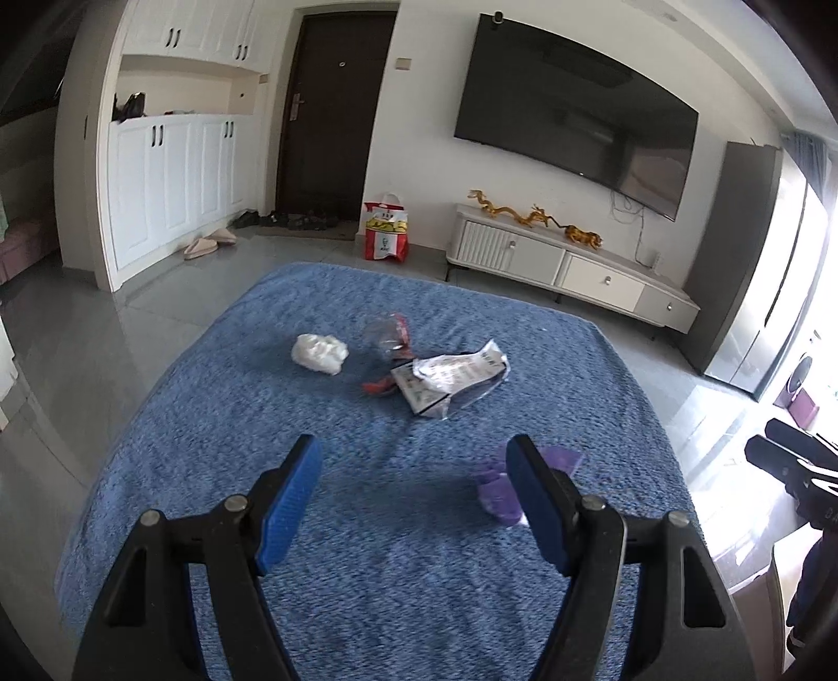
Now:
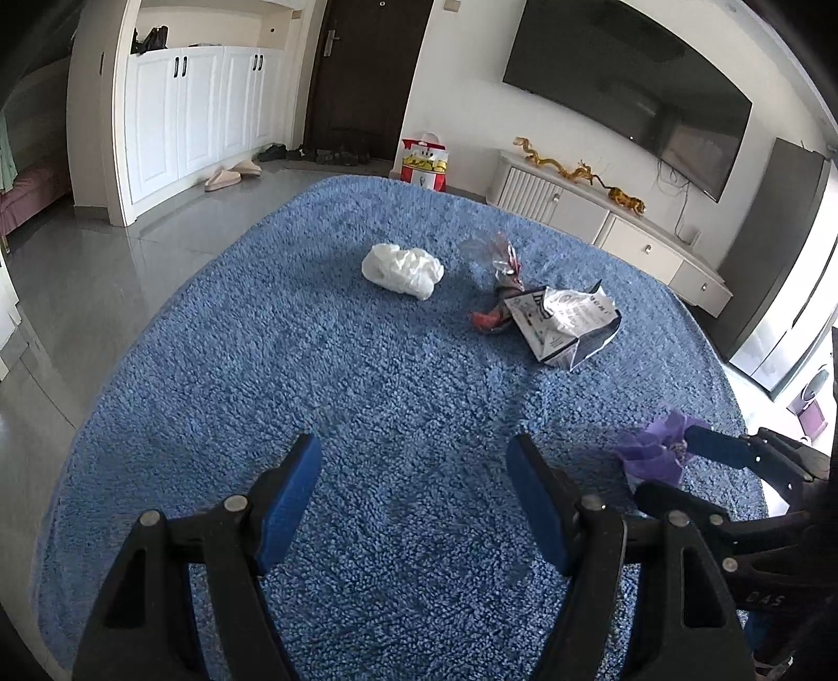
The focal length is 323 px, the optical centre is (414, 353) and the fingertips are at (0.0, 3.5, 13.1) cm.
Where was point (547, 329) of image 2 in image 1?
[423, 389]
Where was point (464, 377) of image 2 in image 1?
[354, 429]
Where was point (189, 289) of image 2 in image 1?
[174, 372]
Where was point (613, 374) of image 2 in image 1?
[496, 417]
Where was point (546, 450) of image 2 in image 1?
[411, 478]
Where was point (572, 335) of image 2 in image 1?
[444, 392]
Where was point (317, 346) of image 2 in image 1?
[257, 412]
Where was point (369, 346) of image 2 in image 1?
[291, 411]
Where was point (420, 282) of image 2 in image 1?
[327, 363]
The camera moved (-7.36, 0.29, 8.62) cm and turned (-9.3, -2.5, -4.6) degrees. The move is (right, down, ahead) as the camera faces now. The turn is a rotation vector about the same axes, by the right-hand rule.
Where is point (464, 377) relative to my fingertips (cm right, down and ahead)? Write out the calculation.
In image 1: (354, 429)
Lens distortion: small
Without the rotation = (354, 429) rotated by (9.3, 2.5, 4.6) degrees = (366, 371)
Disparity in x = 366 - 464 = -98 px
Pixels from centre = 366 - 414 = -48 px
Depth = (focal length * move right - pixels from centre * move ahead) / disparity = (323 * (-7.36) - (-48) * 8.62) / (-98) = (-2377.28 - (-413.76)) / (-98) = -1963.52 / (-98) = 20.0 cm
Right of the camera = (x - centre x) * depth / focal length = (464 - 414) * 20.0 / 323 = 3.1 cm
Down from the camera = (y - centre y) * depth / focal length = (377 - 353) * 20.0 / 323 = 1.5 cm
Offset = (right, down, depth) - fingertips = (3.1, 1.5, 20.0) - (0.0, 3.5, 13.1) = (3.1, -2.0, 6.9) cm
Would the fingertips close on that exact spot? no
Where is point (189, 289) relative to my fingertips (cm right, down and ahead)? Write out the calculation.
In image 1: (174, 372)
Lens distortion: too large to triangulate
Depth ~ 20.0 cm
Right of the camera ~ -17.2 cm
Down from the camera ~ -4.9 cm
Offset = (right, down, depth) - fingertips = (-17.2, -4.9, 20.0) - (0.0, 3.5, 13.1) = (-17.2, -8.4, 6.9) cm
Would the fingertips close on that exact spot? no
